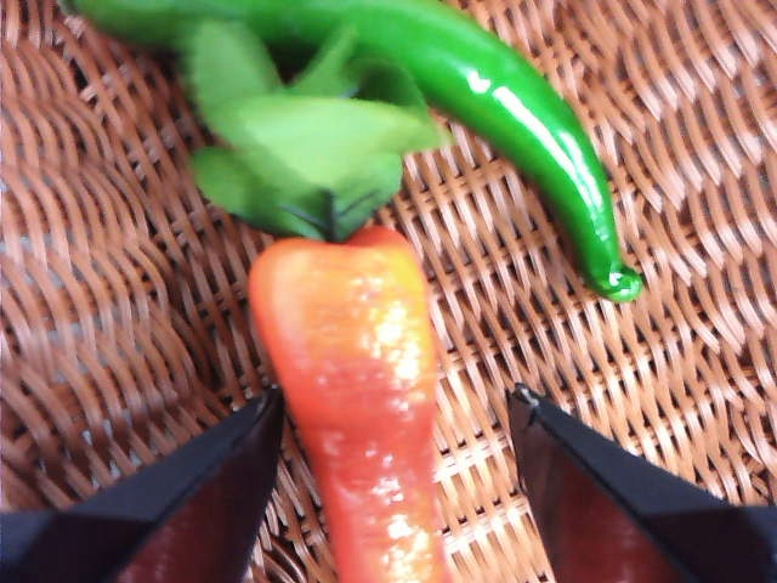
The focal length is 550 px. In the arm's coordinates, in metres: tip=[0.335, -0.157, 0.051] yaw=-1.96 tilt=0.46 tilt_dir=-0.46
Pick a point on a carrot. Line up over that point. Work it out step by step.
Carrot: pixel (352, 388)
Spot straight below the gripper: (398, 410)
Error right in the picture ≈ -0.010 m
Error up in the picture ≈ 0.010 m
Picture right, in the arm's axes = (cos(yaw), sin(yaw)) = (cos(-1.96), sin(-1.96)) = (-0.379, -0.925)
Picture up, in the arm's axes = (-sin(yaw), cos(yaw)) = (0.925, -0.379)
Move = error right × picture right + error up × picture up = -0.010 × (-0.379, -0.925) + 0.010 × (0.925, -0.379) = (0.013, 0.005) m
New position = tip + move = (0.335, -0.157) + (0.013, 0.005) = (0.348, -0.152) m
Length of the move = √(0.013² + 0.005²) = 0.014 m
Lined up already (within 0.02 m)? 0.014 < 0.02, so yes
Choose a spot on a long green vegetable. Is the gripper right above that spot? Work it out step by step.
Long green vegetable: pixel (510, 109)
Spot straight below the gripper: (398, 410)
Error right in the picture ≈ 0.028 m
Error up in the picture ≈ 0.075 m
Picture right, in the arm's axes = (cos(yaw), sin(yaw)) = (cos(-1.96), sin(-1.96)) = (-0.379, -0.925)
Picture up, in the arm's axes = (-sin(yaw), cos(yaw)) = (0.925, -0.379)
Move = error right × picture right + error up × picture up = 0.028 × (-0.379, -0.925) + 0.075 × (0.925, -0.379) = (0.059, -0.054) m
New position = tip + move = (0.335, -0.157) + (0.059, -0.054) = (0.394, -0.211) m
Length of the move = √(0.059² + (-0.054)²) = 0.080 m
Lined up (within 0.02 m)? 0.080 ≥ 0.02, so no
